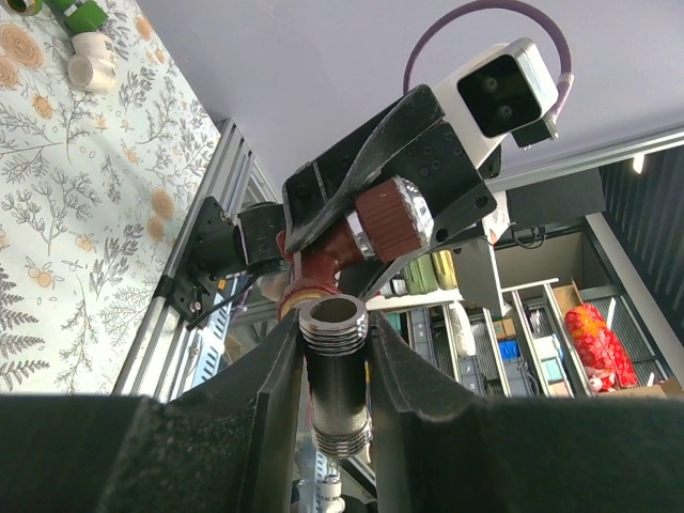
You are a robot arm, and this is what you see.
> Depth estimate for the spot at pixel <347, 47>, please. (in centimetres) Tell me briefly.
Roughly 67.1 centimeters.
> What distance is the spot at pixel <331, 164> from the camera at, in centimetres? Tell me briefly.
24.1 centimeters.
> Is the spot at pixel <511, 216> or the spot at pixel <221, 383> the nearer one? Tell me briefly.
Should be the spot at pixel <221, 383>.
